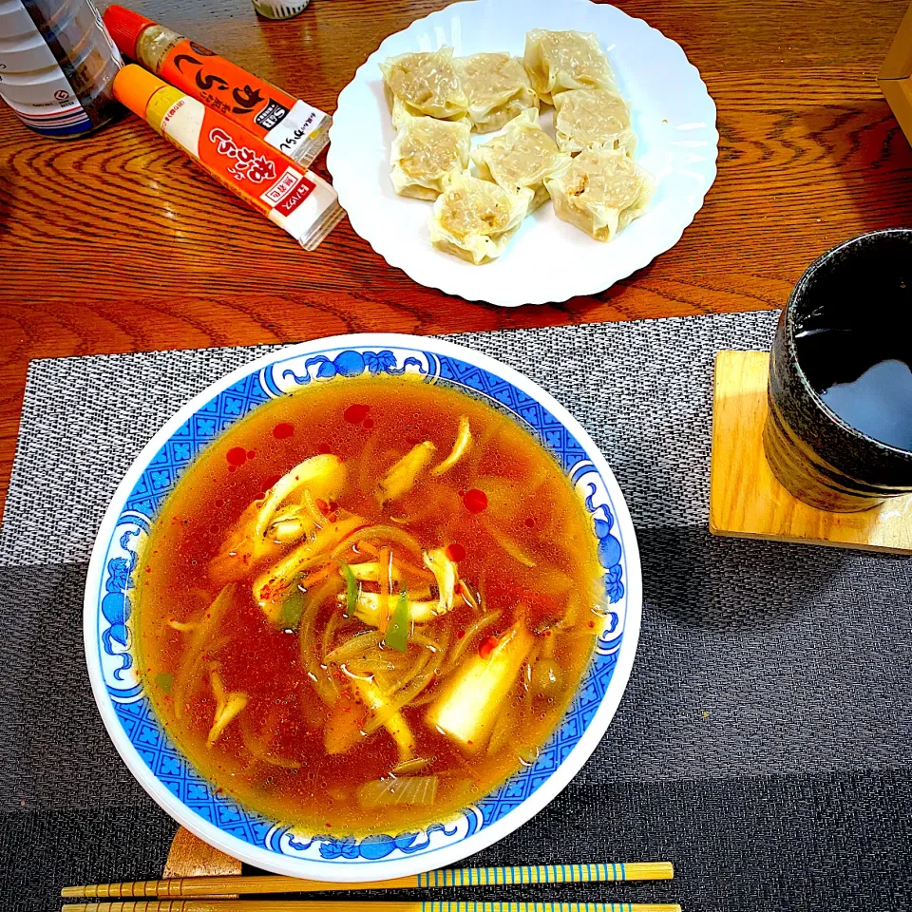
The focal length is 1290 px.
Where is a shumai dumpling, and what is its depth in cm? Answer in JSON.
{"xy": [600, 192], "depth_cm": 56.1}
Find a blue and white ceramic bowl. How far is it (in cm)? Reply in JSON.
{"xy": [160, 483], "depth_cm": 48.0}
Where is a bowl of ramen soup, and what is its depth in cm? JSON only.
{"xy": [362, 605], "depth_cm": 46.6}
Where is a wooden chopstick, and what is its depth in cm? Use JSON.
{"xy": [412, 881], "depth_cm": 46.9}
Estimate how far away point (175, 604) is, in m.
0.47
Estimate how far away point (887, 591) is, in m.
0.51
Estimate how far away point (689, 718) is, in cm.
49.4
